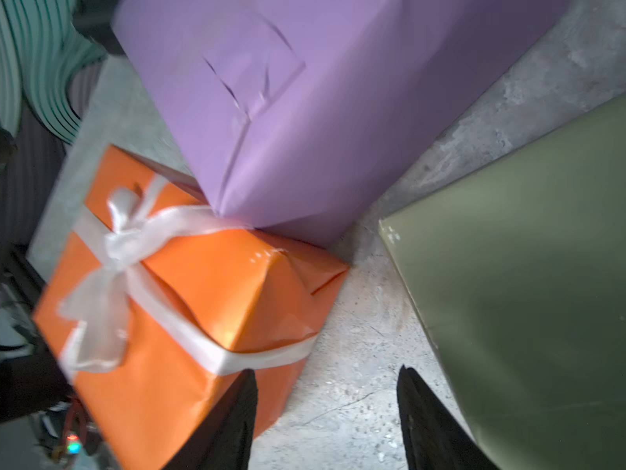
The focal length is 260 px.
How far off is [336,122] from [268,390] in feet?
0.52

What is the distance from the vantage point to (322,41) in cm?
10.4

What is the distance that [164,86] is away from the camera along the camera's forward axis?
0.14 meters

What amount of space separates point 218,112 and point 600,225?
181 mm

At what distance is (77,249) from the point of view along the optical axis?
191 millimetres

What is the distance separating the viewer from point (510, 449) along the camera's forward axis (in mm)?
115

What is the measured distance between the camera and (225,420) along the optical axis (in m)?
0.07

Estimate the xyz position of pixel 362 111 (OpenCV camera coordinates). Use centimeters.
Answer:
(2.2, -5.2, 11.8)

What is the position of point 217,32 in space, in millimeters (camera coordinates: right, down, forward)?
(-47, -94, 131)

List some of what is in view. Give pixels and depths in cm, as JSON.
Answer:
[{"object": "olive box", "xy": [549, 264], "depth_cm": 12.1}]

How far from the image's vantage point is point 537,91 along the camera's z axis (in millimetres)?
182

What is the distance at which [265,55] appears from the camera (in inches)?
4.54

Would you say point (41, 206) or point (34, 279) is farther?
point (41, 206)

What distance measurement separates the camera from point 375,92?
4.52 inches

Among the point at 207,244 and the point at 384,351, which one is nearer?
the point at 207,244

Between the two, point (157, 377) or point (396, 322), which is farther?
point (396, 322)

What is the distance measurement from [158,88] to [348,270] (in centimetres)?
16.9

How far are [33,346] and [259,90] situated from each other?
0.46 m
